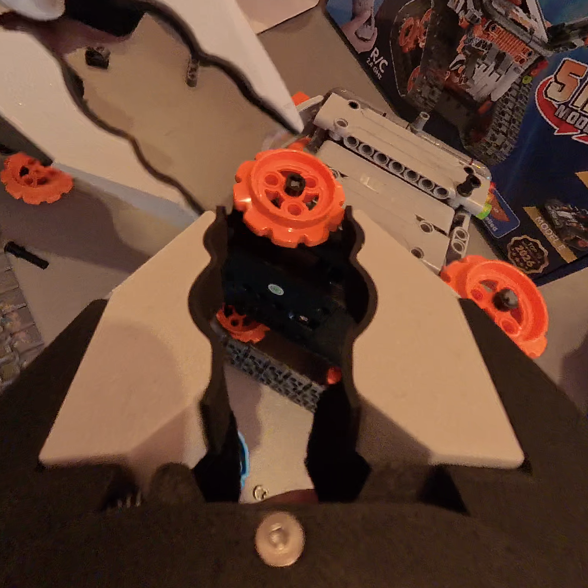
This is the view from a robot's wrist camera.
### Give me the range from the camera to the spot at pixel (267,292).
Around 7 inches.

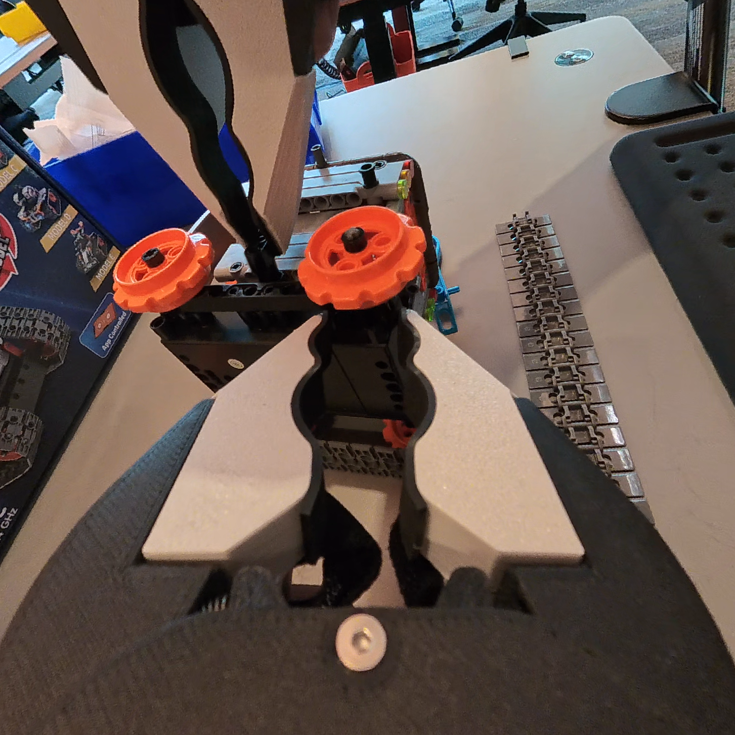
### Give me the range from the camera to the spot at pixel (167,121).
Around 5 inches.

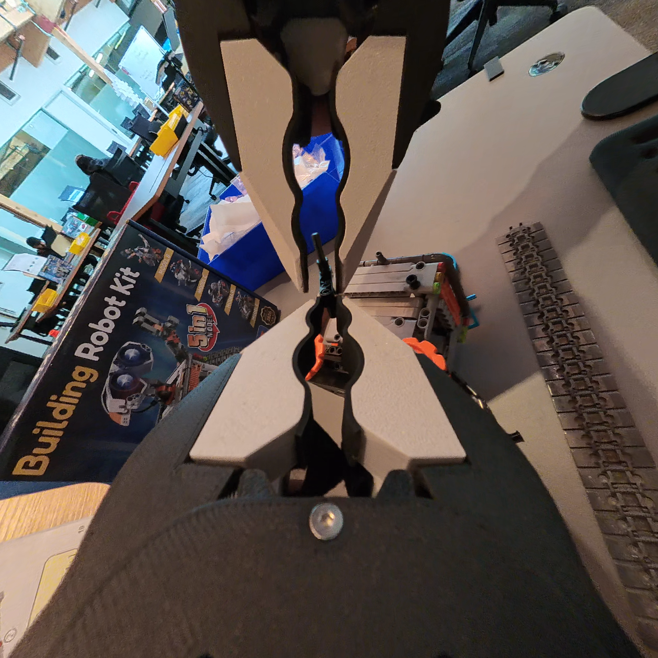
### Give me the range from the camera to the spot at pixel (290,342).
Around 4 inches.

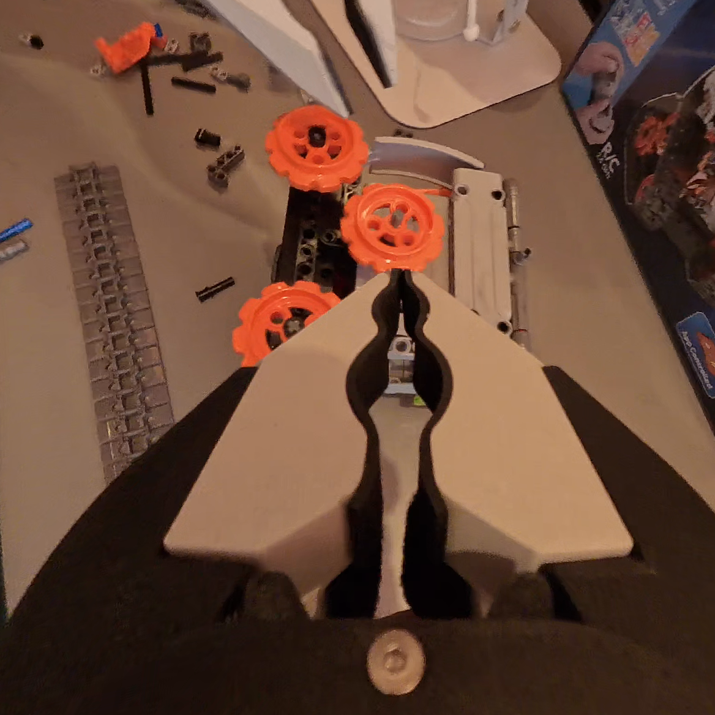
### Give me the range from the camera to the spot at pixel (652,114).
Around 12 inches.

